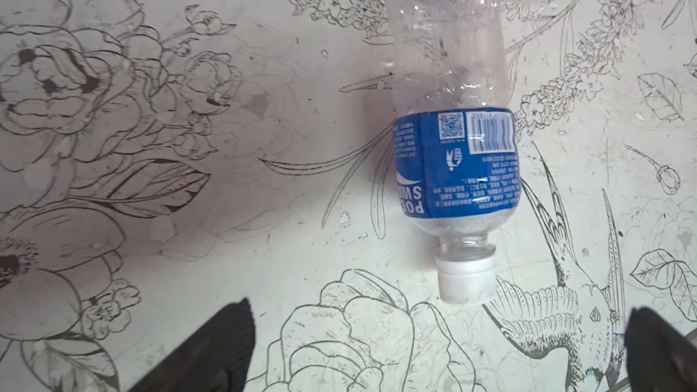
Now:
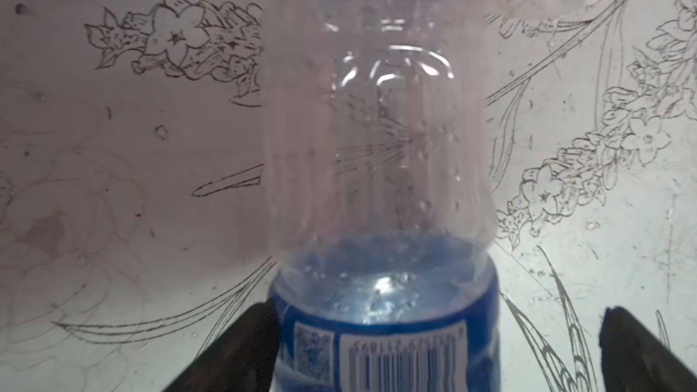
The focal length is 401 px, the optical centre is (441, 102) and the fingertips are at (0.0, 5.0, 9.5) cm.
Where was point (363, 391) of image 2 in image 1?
[478, 136]
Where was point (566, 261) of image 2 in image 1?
[548, 152]
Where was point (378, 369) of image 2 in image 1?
[484, 125]
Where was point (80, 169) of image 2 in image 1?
[279, 70]
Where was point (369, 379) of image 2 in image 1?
[480, 130]
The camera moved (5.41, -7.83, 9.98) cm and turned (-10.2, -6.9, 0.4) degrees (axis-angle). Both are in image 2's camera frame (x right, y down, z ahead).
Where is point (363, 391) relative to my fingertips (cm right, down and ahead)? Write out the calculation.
Same point in image 1: (478, 136)
Lens distortion: small
Corrected for the turn = (478, 136) rotated by (10.2, 6.9, -0.4) degrees = (528, 64)
Shift in y = 64 - 391 = -327 px
Pixels from centre = 64 - 102 = -38 px
Depth = (focal length * move down - pixels from centre * move ahead) / shift = (401 * (-7.83) - (-38) * 9.98) / (-327) = (-3139.83 - (-379.24)) / (-327) = -2760.59 / (-327) = 8.4 cm
Right of the camera: about -1.6 cm
Down from the camera: about 5.7 cm
From the fingertips = (right, down, depth) - fingertips = (-1.6, 5.7, 8.4) - (0.0, 5.0, 9.5) = (-1.6, 0.7, -1.1) cm
Would the fingertips close on that exact spot? yes
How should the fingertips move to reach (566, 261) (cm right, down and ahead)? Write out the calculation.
Same point in image 1: (548, 152)
Lens distortion: small
Corrected for the turn = (548, 152) rotated by (10.2, 6.9, -0.4) degrees = (601, 80)
Shift in y = 80 - 261 = -181 px
Pixels from centre = 80 - 102 = -22 px
Depth = (focal length * move down - pixels from centre * move ahead) / shift = (401 * (-7.83) - (-22) * 9.98) / (-181) = (-3139.83 - (-219.56)) / (-181) = -2920.27 / (-181) = 16.1 cm
Right of the camera: about 5.1 cm
Down from the camera: about 6.0 cm
From the fingertips = (right, down, depth) - fingertips = (5.1, 6.0, 16.1) - (0.0, 5.0, 9.5) = (5.1, 1.0, 6.6) cm
Would the fingertips close on that exact spot? no
